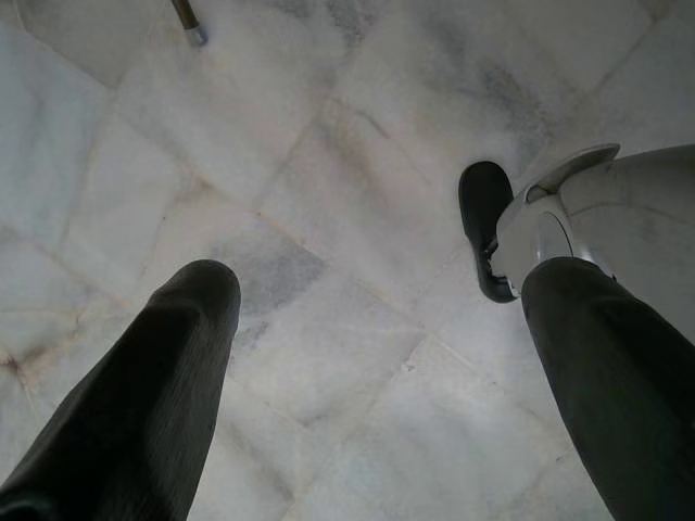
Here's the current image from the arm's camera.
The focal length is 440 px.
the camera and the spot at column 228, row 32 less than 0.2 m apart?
No
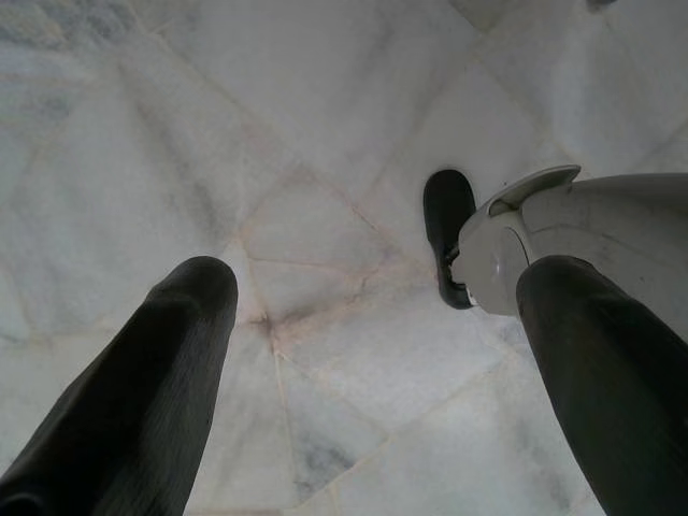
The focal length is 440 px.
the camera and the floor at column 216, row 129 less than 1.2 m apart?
Yes
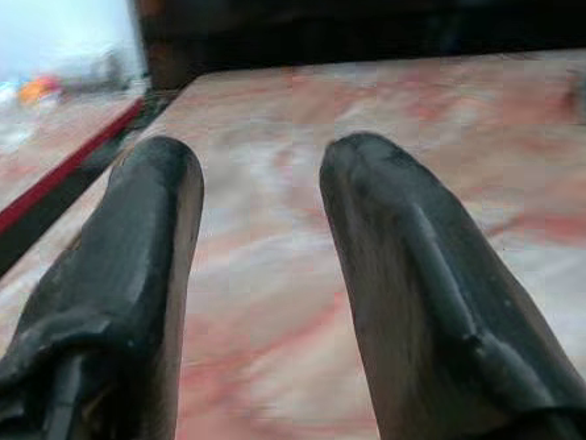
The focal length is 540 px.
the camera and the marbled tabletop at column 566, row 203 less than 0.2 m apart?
No
